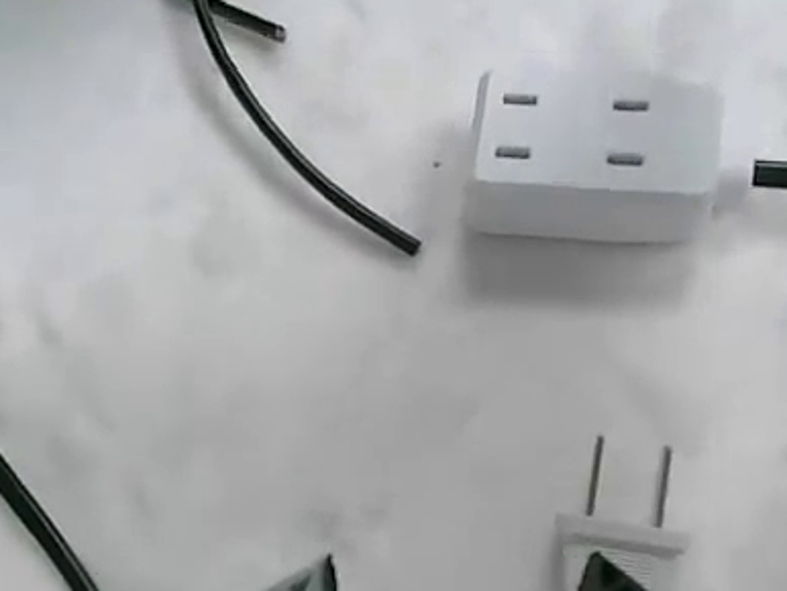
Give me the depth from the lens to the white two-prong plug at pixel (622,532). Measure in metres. 0.174 metres from the camera.
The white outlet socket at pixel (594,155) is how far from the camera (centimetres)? About 17.9 centimetres from the camera.
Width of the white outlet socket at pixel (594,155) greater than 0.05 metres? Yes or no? no
